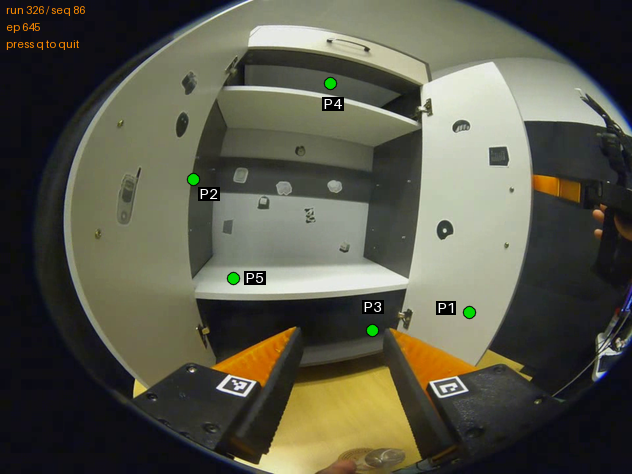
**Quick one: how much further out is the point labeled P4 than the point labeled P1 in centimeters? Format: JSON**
{"estimate_cm": 24.4}

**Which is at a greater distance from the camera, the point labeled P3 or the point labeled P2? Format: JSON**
{"estimate": "point labeled P3"}

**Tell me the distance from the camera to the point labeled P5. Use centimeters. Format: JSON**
{"estimate_cm": 38.3}

